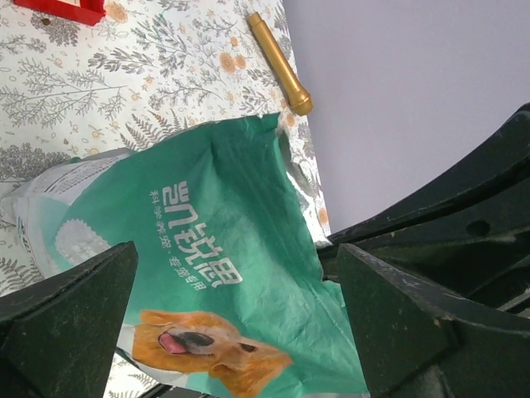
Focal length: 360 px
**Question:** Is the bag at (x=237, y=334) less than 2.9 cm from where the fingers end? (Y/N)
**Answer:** N

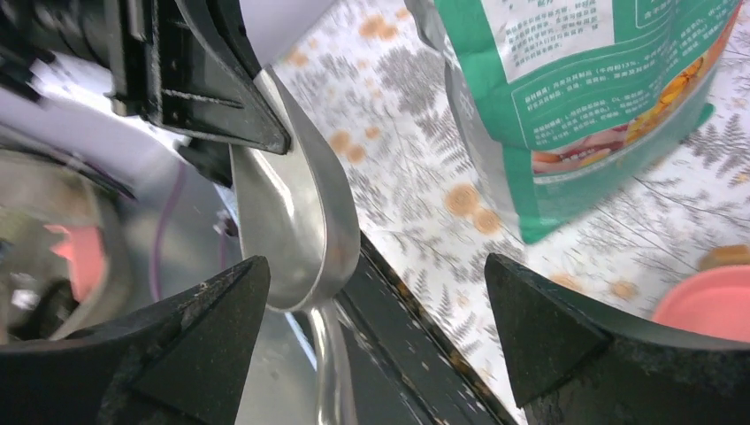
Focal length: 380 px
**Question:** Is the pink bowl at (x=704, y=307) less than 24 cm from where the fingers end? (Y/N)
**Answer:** N

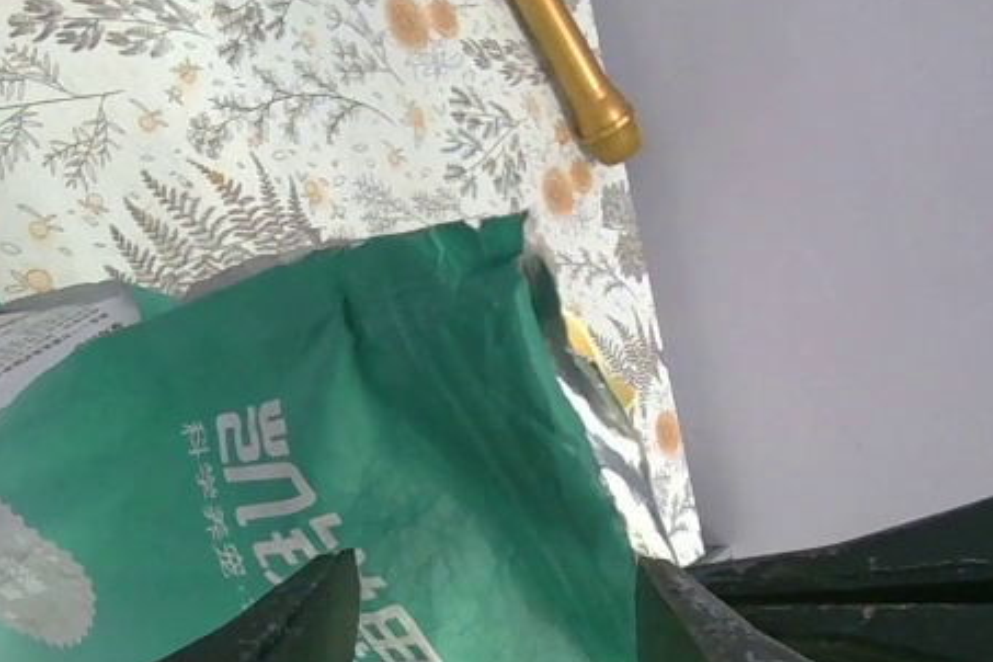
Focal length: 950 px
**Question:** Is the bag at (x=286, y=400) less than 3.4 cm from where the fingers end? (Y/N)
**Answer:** N

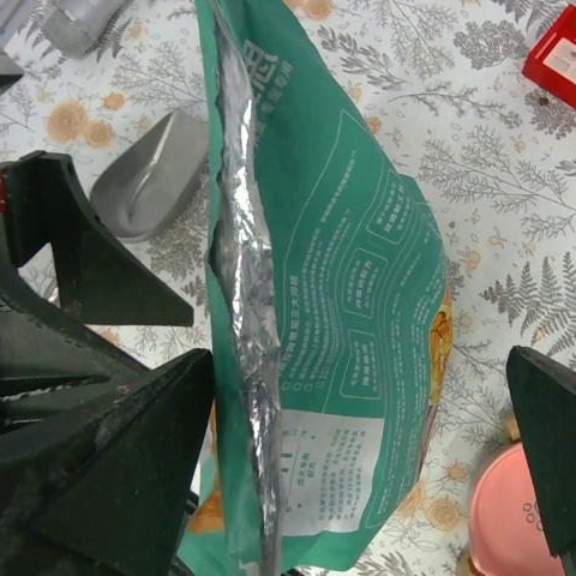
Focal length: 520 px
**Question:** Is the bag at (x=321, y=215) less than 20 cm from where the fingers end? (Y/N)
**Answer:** Y

